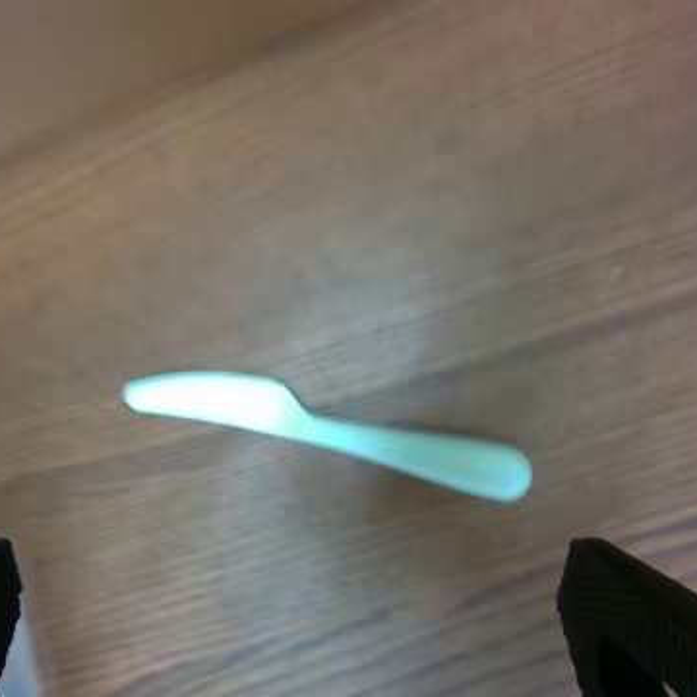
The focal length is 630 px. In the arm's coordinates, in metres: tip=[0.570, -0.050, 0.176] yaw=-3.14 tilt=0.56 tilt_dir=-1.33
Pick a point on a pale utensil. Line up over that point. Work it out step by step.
Pale utensil: pixel (471, 465)
Going straight down, the gripper lands at: (342, 472)
Error right in the picture ≈ 0.054 m
Error up in the picture ≈ 0.004 m
Picture right, in the arm's axes = (cos(yaw), sin(yaw)) = (cos(-3.14), sin(-3.14)) = (-1.000, -0.002)
Picture up, in the arm's axes = (-sin(yaw), cos(yaw)) = (0.002, -1.000)
Move = error right × picture right + error up × picture up = 0.054 × (-1.000, -0.002) + 0.004 × (0.002, -1.000) = (-0.054, -0.004) m
New position = tip + move = (0.570, -0.050) + (-0.054, -0.004) = (0.516, -0.054) m
Distance to move = √((-0.054)² + (-0.004)²) = 0.054 m
Lined up to begin with (within 0.02 m)? 0.054 ≥ 0.02, so no
